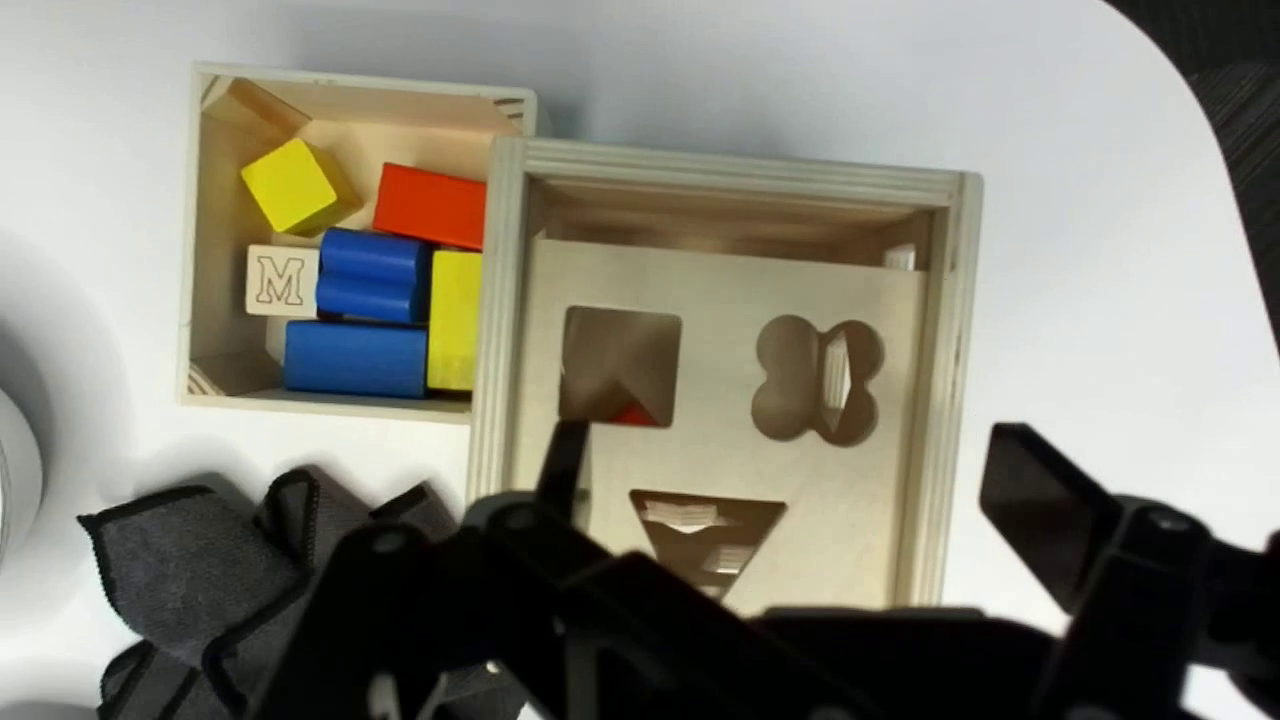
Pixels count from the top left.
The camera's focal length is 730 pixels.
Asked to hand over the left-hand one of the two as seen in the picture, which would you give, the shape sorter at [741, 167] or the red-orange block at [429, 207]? the red-orange block
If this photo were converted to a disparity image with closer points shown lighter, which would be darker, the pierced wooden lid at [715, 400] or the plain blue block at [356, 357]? the plain blue block
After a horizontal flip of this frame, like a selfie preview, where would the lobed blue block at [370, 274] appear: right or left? right
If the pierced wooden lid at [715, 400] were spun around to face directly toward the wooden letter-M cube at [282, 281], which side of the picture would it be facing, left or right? left
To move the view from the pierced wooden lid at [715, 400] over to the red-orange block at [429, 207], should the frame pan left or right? left
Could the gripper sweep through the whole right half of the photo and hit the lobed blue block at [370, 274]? no
